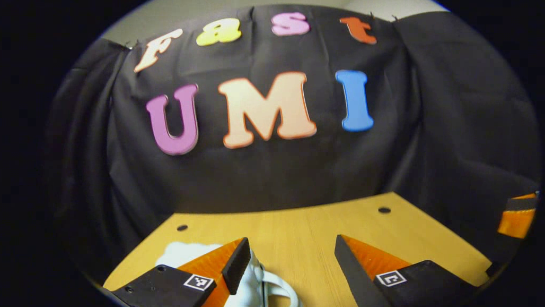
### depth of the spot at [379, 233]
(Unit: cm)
37.9 centimeters

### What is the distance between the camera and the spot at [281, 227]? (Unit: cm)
53.2 centimeters

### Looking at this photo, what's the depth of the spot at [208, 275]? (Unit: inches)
2.9 inches

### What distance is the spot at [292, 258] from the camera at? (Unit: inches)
14.6 inches

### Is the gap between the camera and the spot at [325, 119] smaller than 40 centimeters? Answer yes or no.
no

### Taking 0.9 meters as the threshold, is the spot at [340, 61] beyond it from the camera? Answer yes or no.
no

